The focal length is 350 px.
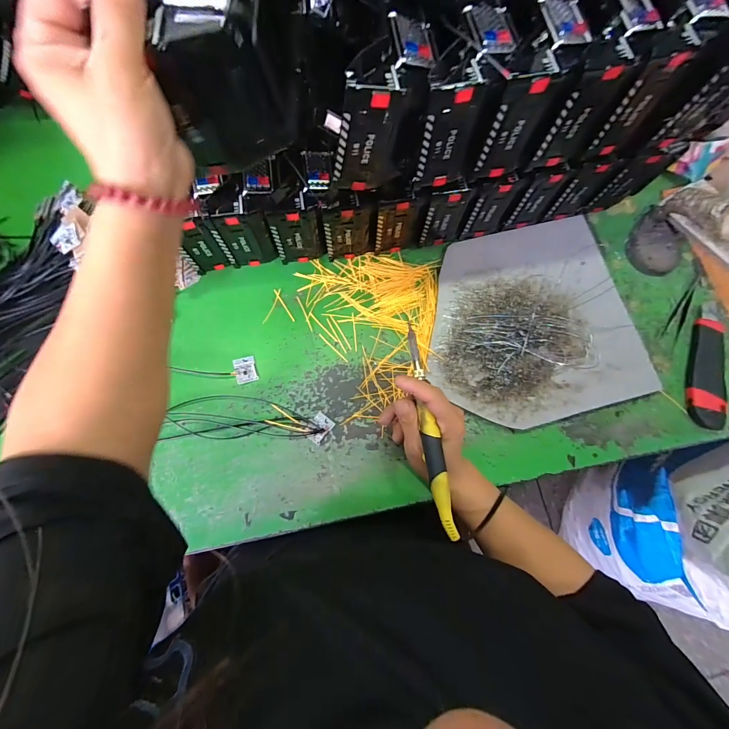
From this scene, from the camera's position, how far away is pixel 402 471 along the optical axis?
16.34 inches

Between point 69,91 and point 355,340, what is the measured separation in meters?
0.325

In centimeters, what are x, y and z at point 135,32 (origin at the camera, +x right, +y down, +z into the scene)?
(-12.1, -17.5, 18.6)

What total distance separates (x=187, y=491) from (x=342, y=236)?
0.347m

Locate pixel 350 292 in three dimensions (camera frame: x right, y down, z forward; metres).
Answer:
(-0.018, -0.096, 0.470)

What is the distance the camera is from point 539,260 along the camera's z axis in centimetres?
48.7

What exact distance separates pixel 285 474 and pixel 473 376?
0.256 metres

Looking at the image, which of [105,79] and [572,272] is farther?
[572,272]

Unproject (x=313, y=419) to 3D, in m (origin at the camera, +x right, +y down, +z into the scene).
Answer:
(-0.062, 0.066, 0.429)

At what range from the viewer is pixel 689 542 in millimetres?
495

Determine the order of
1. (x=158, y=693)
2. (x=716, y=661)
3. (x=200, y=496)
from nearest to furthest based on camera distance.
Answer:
1. (x=158, y=693)
2. (x=200, y=496)
3. (x=716, y=661)

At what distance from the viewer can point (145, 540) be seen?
248 millimetres

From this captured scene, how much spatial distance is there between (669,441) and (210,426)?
1.830ft

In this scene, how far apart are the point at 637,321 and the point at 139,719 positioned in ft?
2.018

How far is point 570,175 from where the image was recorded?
400 millimetres

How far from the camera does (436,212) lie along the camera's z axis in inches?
16.04

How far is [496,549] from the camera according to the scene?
35.9cm

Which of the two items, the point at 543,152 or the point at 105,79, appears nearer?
the point at 105,79

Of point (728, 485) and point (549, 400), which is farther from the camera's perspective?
point (728, 485)

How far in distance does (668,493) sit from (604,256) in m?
0.406

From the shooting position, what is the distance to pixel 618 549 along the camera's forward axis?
749 mm

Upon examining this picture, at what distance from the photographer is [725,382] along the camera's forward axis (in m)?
0.435

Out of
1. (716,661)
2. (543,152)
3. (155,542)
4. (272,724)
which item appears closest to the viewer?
(272,724)
